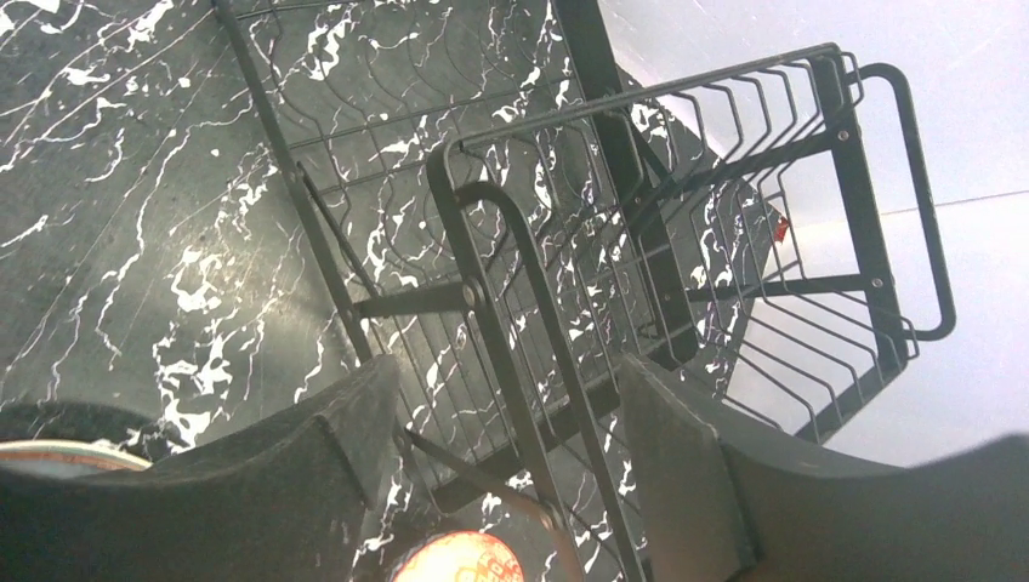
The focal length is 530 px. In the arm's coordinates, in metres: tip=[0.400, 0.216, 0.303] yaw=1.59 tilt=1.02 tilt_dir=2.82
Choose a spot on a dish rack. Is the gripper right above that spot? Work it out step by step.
Dish rack: at (547, 230)
Going straight down, the gripper lands at: (325, 341)
Gap right in the image: about 0.197 m
Gap up in the image: about 0.098 m
Image right, in the arm's axes = (cos(yaw), sin(yaw)) = (cos(1.59), sin(1.59)) = (-0.019, 1.000)
Image up, in the arm's axes = (-sin(yaw), cos(yaw)) = (-1.000, -0.019)
Move = gap right * image right + gap up * image up = 0.197 * (-0.019, 1.000) + 0.098 * (-1.000, -0.019) = (-0.102, 0.195) m
Goal = tip + move = (0.400, 0.216) + (-0.102, 0.195) = (0.298, 0.411) m
Distance to move = sqrt((-0.102)^2 + 0.195^2) = 0.220 m
Lined up (within 0.02 m)? 0.220 >= 0.02, so no
